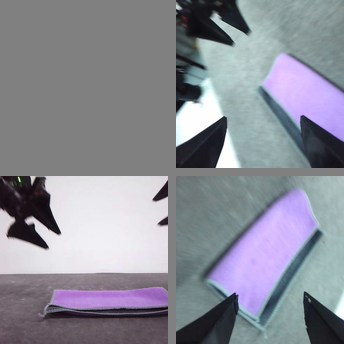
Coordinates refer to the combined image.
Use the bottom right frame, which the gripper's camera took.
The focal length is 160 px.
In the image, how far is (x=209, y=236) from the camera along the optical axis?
0.801ft

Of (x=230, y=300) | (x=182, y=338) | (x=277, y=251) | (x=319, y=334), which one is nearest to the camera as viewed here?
(x=182, y=338)

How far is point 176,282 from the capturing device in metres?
0.22

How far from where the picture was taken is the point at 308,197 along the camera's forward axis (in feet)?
1.21

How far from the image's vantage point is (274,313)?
27.0 cm

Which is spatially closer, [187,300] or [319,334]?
[319,334]

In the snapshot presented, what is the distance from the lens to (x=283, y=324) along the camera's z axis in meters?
0.29

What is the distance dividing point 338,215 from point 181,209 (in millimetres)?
374

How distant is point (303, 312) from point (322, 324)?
0.25m

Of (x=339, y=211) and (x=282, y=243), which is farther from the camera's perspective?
(x=339, y=211)

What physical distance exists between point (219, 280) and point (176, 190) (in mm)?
138

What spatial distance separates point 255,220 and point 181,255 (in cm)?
13.4

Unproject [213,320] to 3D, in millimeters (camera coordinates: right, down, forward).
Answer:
(-25, 32, 88)

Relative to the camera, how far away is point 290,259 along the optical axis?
307 millimetres

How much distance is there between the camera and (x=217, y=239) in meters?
0.25

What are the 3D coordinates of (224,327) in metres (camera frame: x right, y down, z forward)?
(-0.021, 0.041, 0.098)

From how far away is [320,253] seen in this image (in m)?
0.36
